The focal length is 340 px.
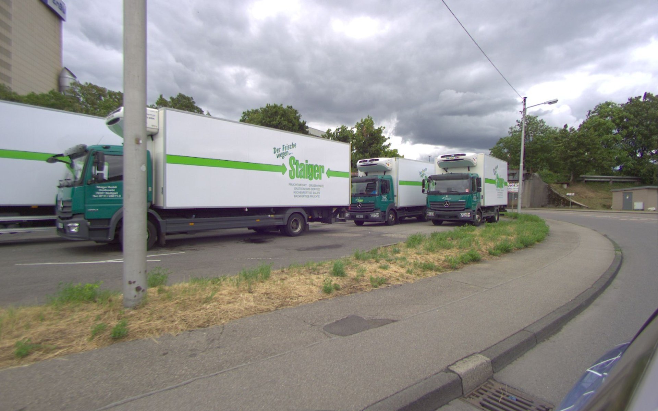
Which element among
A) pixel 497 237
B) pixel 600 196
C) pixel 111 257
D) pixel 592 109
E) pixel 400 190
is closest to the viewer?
pixel 111 257

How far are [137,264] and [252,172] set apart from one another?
16.2 ft

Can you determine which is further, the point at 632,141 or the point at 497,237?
the point at 632,141

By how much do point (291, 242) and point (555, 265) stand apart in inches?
263

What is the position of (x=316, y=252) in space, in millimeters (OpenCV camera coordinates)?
(-196, 1226, 8462)

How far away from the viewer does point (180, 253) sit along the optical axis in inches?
329

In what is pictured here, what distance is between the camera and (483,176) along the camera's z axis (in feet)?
56.2

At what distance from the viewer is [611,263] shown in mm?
7542

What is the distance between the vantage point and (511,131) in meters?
66.7

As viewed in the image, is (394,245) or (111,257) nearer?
(111,257)

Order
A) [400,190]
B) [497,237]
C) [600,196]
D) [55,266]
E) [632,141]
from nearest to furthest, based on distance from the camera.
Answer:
[55,266]
[497,237]
[400,190]
[600,196]
[632,141]

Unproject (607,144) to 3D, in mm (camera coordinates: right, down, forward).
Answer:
(45819, -8868, 55162)

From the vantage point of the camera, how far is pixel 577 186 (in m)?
52.4

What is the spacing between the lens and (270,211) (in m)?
12.0

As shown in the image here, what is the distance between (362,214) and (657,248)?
35.8ft

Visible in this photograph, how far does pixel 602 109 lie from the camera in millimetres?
56849

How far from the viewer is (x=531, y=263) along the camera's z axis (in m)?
7.12

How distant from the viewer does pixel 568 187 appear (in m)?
51.7

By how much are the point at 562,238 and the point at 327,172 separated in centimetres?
865

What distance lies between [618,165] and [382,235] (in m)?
64.5

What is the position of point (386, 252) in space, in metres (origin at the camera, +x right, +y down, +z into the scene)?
(1.39, 1.11, 7.63)

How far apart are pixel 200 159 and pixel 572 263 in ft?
31.0

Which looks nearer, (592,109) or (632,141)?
(632,141)
